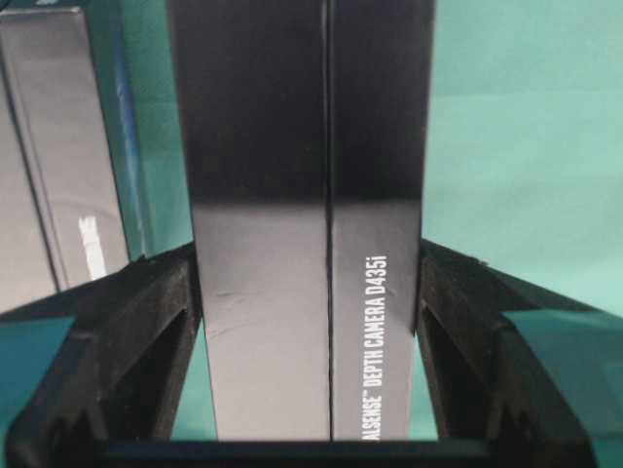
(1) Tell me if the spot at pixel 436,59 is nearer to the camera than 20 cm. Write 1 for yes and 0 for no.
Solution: 0
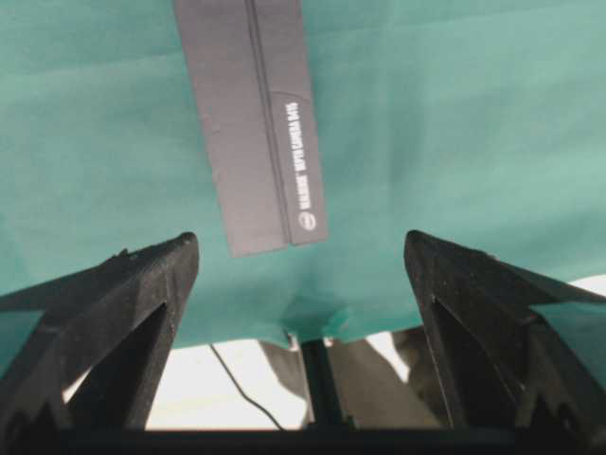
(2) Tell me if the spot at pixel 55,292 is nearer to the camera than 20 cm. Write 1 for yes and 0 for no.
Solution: 1
